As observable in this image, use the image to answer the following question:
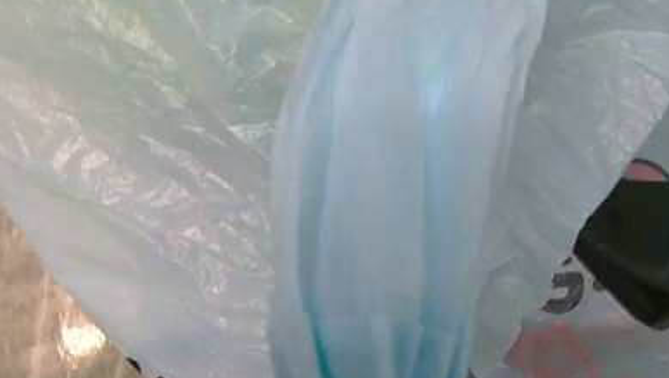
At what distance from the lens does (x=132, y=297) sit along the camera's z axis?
23.4 centimetres

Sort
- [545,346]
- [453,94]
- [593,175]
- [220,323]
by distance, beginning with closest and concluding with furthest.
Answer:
[453,94] < [593,175] < [220,323] < [545,346]

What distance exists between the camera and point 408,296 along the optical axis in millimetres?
99

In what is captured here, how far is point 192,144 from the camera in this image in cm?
24.4

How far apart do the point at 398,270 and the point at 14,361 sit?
0.236m

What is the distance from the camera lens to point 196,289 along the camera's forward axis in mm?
231

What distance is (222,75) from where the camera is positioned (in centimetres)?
24.8

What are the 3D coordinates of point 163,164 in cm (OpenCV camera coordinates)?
(-5.1, -0.7, 24.2)

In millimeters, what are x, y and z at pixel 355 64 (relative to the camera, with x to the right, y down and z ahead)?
(3, -18, 109)

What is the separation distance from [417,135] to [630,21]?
0.226 feet

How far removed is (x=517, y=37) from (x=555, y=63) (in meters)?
0.041

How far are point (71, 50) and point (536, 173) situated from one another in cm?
15.9

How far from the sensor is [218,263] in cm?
23.1

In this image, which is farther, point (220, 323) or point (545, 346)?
point (545, 346)

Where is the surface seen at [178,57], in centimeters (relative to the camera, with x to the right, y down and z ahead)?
(-4.8, -4.1, 25.1)

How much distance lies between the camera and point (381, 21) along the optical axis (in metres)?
0.112

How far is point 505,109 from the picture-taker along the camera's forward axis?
113mm

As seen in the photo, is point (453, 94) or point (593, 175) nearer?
point (453, 94)

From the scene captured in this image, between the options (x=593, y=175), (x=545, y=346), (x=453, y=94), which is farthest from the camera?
(x=545, y=346)

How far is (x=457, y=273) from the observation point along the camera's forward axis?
0.335 ft

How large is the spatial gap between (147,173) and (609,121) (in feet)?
0.479
